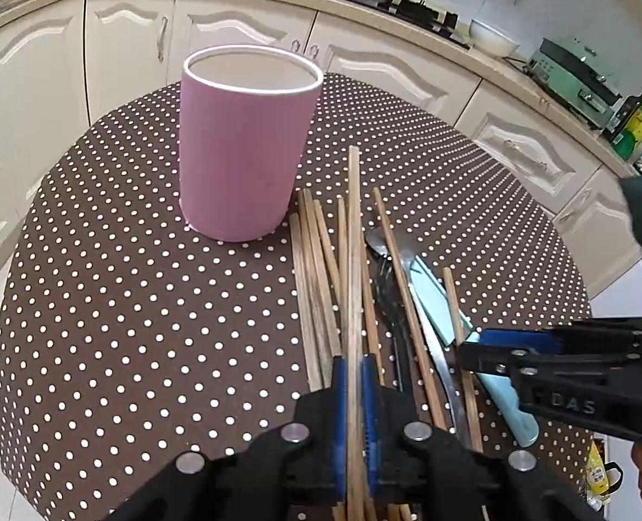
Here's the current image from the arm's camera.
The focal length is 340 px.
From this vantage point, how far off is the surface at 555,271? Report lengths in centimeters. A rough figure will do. Close to 31 cm.
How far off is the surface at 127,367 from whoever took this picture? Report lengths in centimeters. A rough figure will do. Approximately 15 cm.
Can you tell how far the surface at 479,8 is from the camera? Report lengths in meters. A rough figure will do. Roughly 0.84 m.
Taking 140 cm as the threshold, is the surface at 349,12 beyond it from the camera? No.
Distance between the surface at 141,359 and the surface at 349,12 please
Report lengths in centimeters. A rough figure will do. Approximately 75 cm.
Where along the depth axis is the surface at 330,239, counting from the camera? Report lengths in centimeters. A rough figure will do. About 24 cm from the camera.
